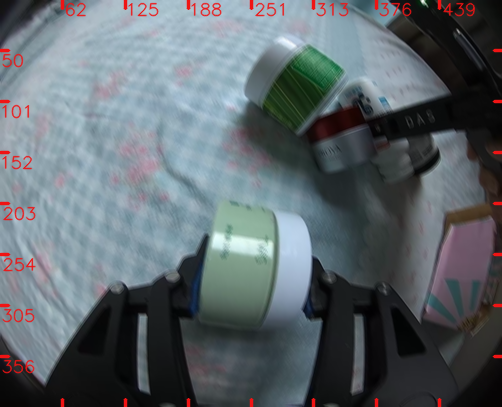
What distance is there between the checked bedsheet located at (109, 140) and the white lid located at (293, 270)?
Roughly 6.4 inches

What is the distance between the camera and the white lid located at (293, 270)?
Roughly 2.9 inches

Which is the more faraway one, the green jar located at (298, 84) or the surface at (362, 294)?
The green jar located at (298, 84)

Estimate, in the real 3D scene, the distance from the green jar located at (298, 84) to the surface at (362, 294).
Roughly 4.9 inches

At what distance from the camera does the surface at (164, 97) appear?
Roughly 5.5 inches

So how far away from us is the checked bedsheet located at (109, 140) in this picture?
Roughly 4.9 inches

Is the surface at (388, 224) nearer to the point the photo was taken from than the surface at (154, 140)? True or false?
False

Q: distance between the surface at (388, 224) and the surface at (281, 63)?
Roughly 6.8 inches

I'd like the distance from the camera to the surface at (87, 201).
Roughly 4.4 inches

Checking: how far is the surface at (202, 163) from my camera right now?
Roughly 5.3 inches

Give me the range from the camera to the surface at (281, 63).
Roughly 4.1 inches

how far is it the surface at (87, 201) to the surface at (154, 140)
Roughly 3.0 inches

